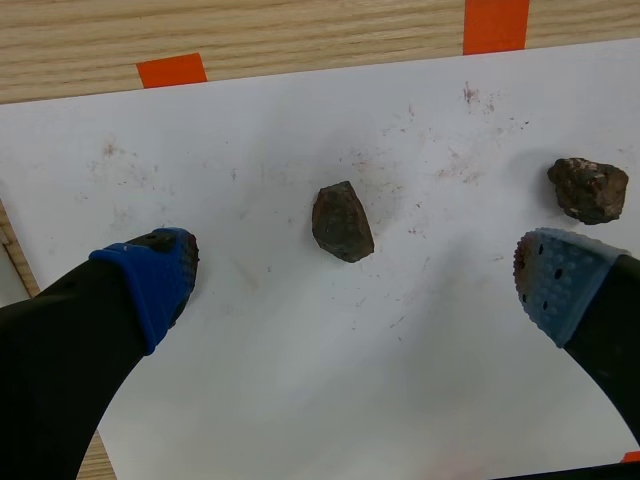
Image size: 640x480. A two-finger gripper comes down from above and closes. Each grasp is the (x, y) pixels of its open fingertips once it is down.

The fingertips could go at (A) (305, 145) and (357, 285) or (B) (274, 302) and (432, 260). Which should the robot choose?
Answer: A

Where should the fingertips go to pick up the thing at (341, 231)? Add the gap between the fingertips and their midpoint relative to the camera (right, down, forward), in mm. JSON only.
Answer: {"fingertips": [[281, 232], [394, 206]], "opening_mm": 41, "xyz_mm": [5, -10, 141]}

